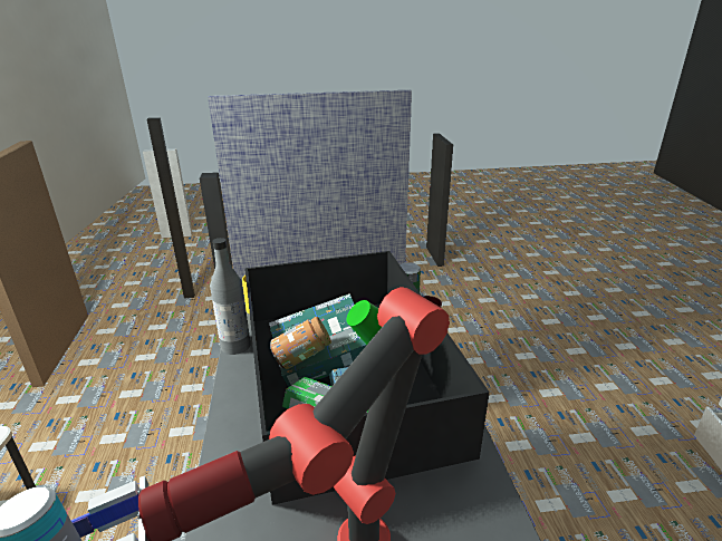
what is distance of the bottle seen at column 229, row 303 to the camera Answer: 1185 mm
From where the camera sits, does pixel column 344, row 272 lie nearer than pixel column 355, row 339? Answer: nope
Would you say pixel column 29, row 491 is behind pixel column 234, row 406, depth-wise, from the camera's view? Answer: nope
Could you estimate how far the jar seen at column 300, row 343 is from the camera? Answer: 1026 mm
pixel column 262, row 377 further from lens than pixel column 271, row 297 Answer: nope
